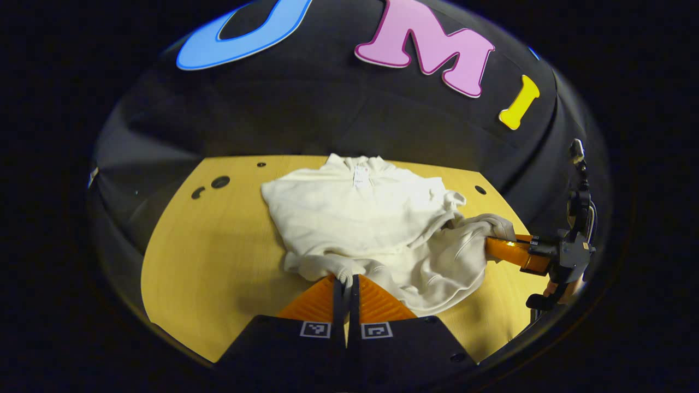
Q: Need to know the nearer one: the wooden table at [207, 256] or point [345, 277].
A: It looks like point [345, 277] is nearer.
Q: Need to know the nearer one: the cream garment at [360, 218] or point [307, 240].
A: It looks like point [307, 240] is nearer.
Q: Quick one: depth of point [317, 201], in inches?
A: Depth: 13.0 in.
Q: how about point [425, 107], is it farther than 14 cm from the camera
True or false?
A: true
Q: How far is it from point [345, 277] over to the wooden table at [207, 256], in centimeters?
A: approx 25.0 cm
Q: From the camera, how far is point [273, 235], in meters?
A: I'd estimate 0.270 m.
